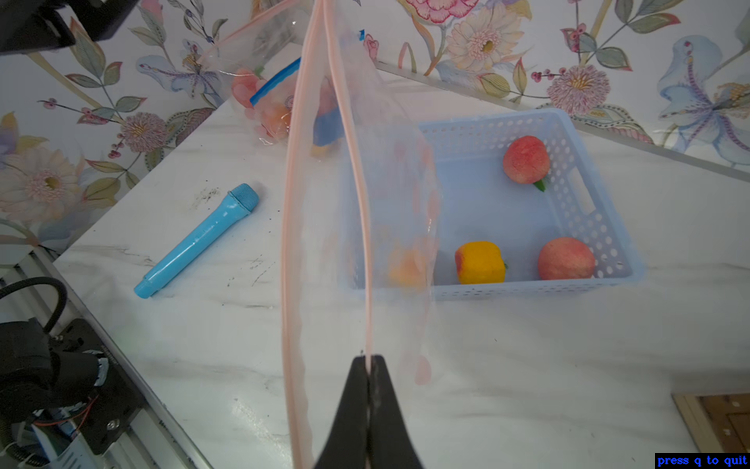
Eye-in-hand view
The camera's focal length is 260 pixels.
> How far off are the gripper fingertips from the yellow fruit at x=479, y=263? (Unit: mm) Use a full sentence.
Distance from the claw tips to the yellow fruit at x=479, y=263 is estimated at 281 millimetres.
